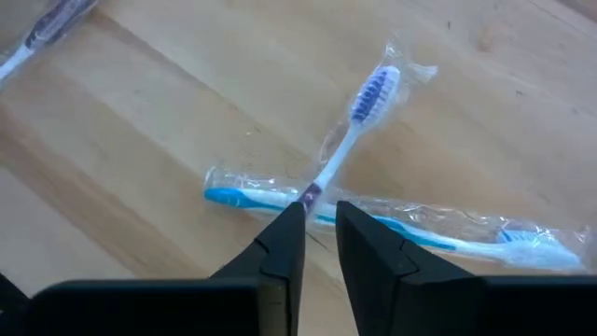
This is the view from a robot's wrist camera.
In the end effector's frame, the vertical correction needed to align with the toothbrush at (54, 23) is 0.073 metres up.
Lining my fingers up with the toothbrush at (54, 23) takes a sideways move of 0.167 metres left.
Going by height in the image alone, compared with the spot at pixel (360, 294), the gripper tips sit higher.
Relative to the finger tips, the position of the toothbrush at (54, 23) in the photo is higher.
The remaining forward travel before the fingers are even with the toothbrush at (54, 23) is 0.117 metres.
